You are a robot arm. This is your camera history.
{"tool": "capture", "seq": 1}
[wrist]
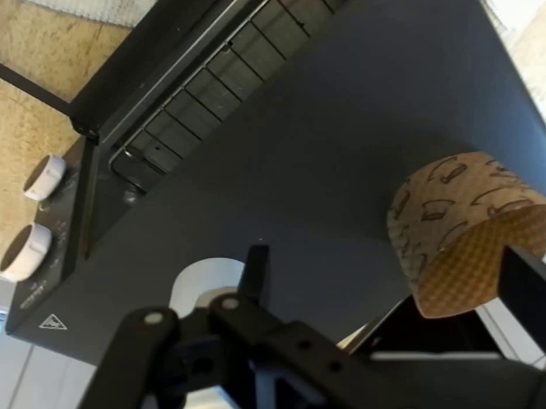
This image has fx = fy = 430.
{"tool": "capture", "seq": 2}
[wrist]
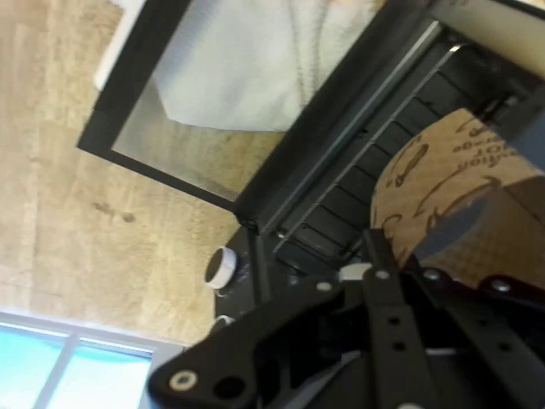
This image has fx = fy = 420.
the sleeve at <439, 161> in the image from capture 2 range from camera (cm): 14
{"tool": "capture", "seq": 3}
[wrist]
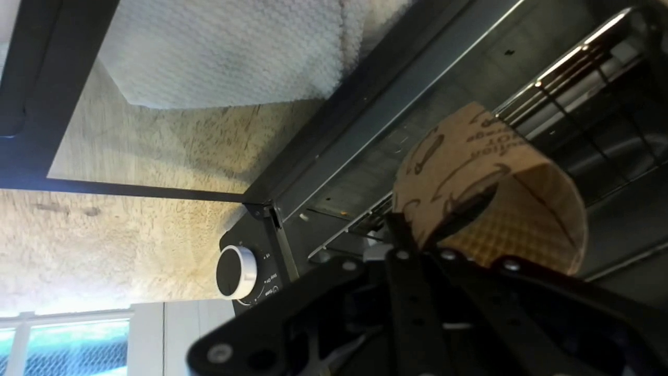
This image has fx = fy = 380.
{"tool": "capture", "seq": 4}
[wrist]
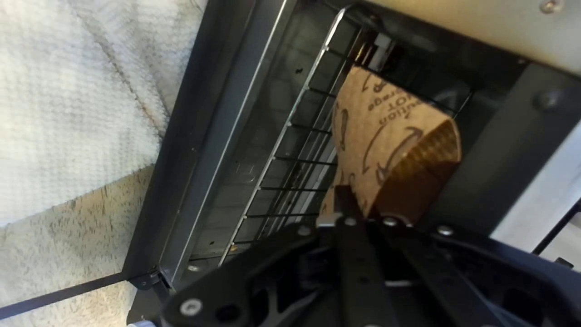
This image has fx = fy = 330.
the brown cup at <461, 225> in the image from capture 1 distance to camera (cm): 21
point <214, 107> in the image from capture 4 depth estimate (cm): 23
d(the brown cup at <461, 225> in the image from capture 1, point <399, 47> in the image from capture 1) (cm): 9
